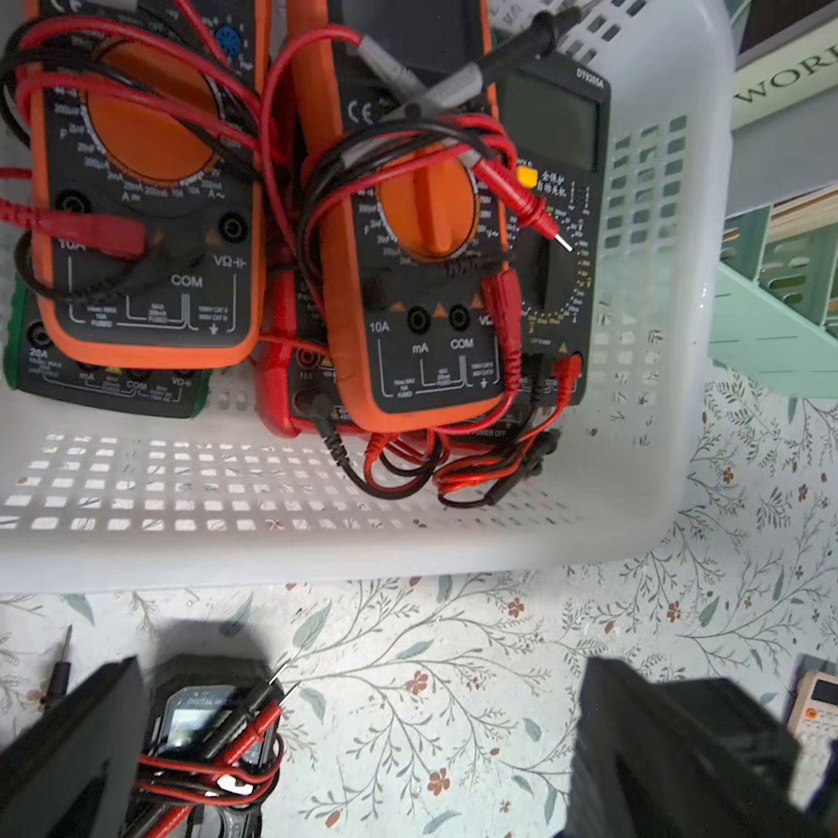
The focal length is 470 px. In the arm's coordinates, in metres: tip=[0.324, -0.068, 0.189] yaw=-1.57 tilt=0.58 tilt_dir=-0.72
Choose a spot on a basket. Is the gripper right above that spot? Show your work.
Basket: pixel (195, 559)
Spot straight below the gripper: (274, 569)
Offset right in the image ≈ -0.025 m
Offset up in the image ≈ 0.006 m
Image right, in the arm's axes = (cos(yaw), sin(yaw)) = (cos(-1.57), sin(-1.57)) = (0.001, -1.000)
Image up, in the arm's axes = (-sin(yaw), cos(yaw)) = (1.000, 0.001)
Move = offset right * image right + offset up * image up = -0.025 * (0.001, -1.000) + 0.006 * (1.000, 0.001) = (0.006, 0.025) m
Goal = tip + move = (0.324, -0.068) + (0.006, 0.025) = (0.330, -0.043) m
Length of the move = sqrt(0.006^2 + 0.025^2) = 0.026 m
Lined up (within 0.02 m)? 0.026 >= 0.02, so no
